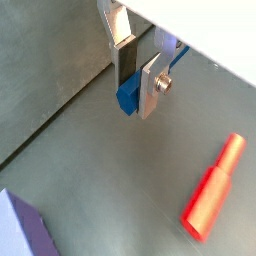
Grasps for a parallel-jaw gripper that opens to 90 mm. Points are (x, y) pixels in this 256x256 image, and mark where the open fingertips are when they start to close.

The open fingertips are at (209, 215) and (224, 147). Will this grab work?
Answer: No

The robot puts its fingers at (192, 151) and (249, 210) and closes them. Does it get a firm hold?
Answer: Yes

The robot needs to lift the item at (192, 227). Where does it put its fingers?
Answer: [[195, 165], [235, 202]]

